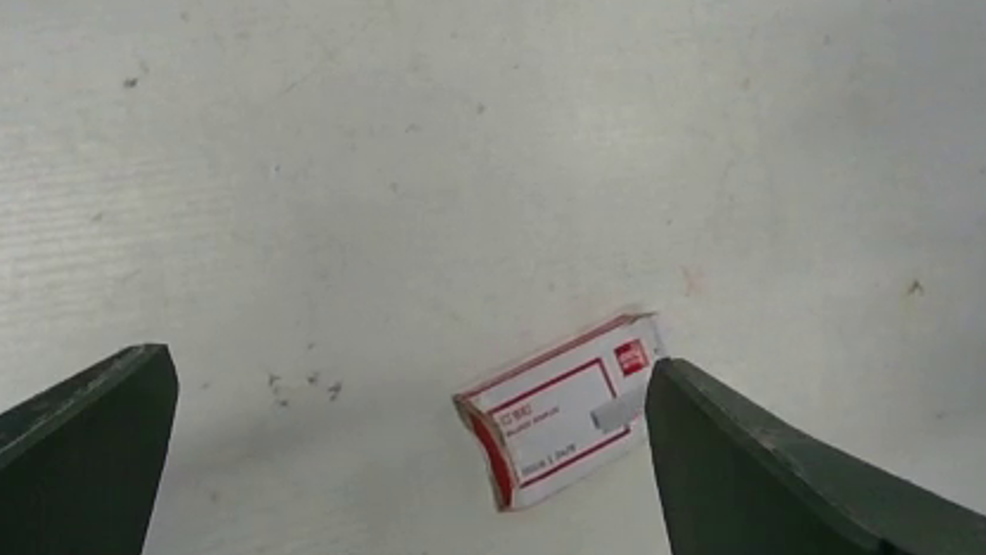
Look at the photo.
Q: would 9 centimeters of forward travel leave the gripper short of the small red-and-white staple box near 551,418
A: No.
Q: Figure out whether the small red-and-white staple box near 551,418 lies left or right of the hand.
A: Right.
